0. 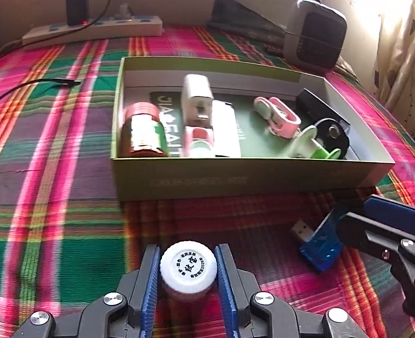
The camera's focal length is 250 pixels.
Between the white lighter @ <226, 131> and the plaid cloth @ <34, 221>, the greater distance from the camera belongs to the white lighter.
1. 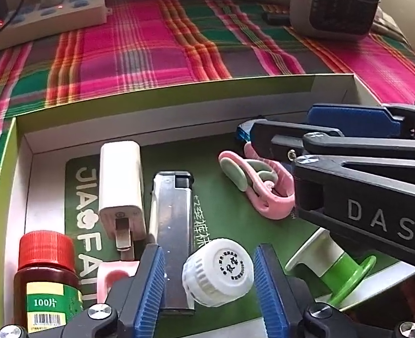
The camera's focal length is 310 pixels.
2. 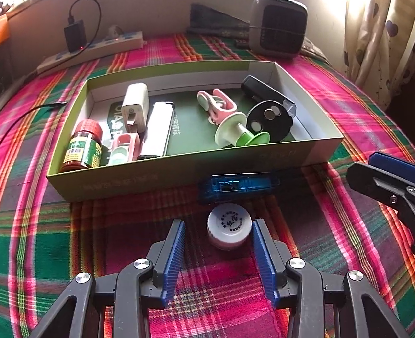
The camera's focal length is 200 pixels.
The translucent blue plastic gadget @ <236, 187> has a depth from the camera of 119 millimetres.
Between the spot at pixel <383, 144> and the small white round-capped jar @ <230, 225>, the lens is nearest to the small white round-capped jar @ <230, 225>.
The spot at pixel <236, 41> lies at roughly 404 millimetres from the camera.
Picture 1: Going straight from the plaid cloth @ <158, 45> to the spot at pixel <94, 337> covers 267 millimetres.
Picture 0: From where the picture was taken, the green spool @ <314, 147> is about 180 millimetres away.
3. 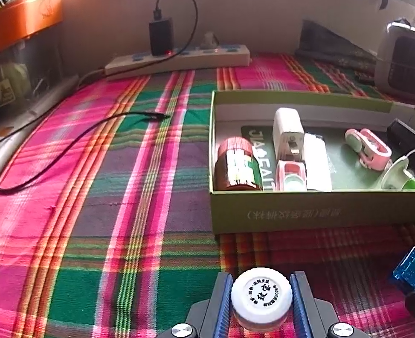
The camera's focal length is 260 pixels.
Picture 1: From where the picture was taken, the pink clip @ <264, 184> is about 158 millimetres away.
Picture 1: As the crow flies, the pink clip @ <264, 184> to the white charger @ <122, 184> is 73 millimetres.
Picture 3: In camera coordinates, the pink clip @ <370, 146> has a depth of 200 millimetres.
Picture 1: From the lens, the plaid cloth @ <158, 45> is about 277 millimetres away.
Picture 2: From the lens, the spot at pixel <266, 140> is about 150 millimetres away.
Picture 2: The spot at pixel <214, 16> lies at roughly 393 millimetres from the camera.
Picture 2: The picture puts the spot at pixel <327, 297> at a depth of 58 millimetres.
